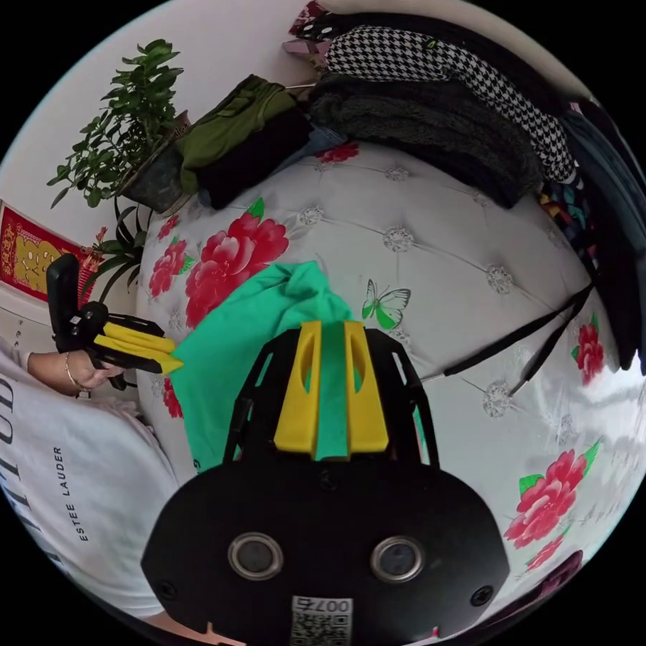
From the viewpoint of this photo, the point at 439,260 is 23.0 centimetres away.
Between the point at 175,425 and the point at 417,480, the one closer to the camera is the point at 417,480.
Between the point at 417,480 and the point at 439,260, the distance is 26.0 centimetres.
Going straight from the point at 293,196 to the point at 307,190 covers 2.8 centimetres.
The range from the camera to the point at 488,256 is 20.9 centimetres.
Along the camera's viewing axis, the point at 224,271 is 33.8 centimetres out.
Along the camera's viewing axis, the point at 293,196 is 33.5 centimetres out.
